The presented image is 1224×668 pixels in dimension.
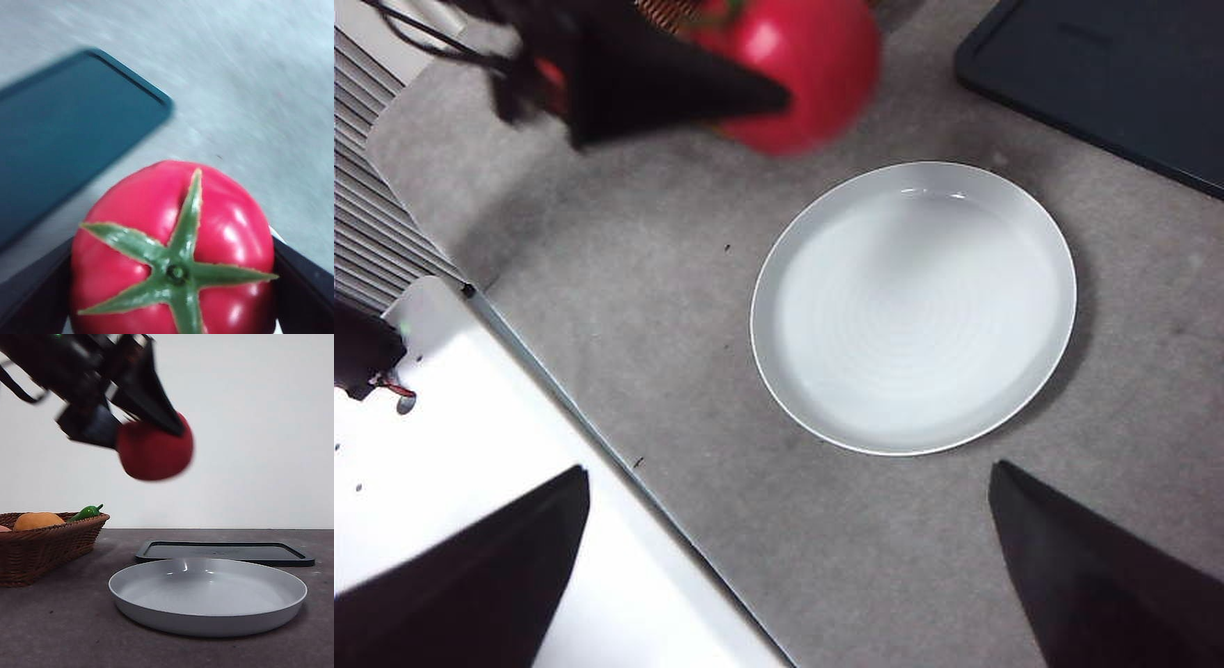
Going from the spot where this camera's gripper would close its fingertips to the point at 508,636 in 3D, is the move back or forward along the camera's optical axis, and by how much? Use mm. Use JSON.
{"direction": "back", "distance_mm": 29}

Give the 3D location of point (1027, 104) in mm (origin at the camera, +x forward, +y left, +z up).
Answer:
(393, -148, 142)

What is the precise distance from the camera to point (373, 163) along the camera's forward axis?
2.144 ft

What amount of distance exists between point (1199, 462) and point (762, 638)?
0.764 ft

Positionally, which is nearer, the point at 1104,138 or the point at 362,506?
the point at 1104,138

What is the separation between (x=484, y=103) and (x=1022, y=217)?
0.53 meters

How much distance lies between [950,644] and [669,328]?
0.847ft

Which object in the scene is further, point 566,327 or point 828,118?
point 566,327

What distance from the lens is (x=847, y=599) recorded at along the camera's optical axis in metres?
0.33

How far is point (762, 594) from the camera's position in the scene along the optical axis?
34.1 centimetres

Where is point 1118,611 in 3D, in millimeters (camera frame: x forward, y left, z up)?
(82, -43, -36)

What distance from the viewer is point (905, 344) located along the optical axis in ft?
1.20

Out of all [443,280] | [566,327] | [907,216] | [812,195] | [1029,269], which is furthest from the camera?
[443,280]

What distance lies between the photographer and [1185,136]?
0.35 metres

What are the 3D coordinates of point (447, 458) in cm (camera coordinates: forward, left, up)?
(45.7, 24.8, -9.2)

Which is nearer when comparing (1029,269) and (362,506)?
(1029,269)

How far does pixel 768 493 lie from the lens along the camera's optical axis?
0.36 metres

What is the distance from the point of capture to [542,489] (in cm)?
10.9

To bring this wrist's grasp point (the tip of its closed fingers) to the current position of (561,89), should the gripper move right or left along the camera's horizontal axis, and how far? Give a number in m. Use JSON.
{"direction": "left", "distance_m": 0.089}

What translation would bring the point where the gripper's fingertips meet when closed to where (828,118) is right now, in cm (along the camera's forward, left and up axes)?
(12.9, -1.4, 11.6)

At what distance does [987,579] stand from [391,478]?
42.5cm

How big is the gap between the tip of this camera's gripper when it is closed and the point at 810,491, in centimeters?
23.9

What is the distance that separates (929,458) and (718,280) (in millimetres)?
190

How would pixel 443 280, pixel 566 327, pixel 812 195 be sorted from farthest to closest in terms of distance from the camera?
1. pixel 443 280
2. pixel 566 327
3. pixel 812 195

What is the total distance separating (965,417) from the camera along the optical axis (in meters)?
0.33

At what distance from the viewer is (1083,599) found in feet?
0.30

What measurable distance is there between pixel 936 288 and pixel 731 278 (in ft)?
0.46
